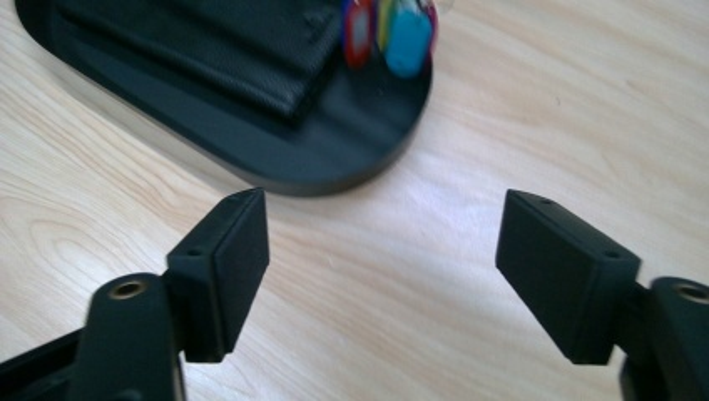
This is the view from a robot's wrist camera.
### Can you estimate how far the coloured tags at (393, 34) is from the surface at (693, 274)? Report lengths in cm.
22.8 centimeters

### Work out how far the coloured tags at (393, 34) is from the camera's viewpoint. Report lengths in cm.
22.2 centimeters

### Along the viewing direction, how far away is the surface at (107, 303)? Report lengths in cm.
6.3 centimeters

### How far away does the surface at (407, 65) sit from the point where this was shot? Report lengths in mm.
235 millimeters

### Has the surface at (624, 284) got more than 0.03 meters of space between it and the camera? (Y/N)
Y

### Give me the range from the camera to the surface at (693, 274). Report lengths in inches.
8.4 inches

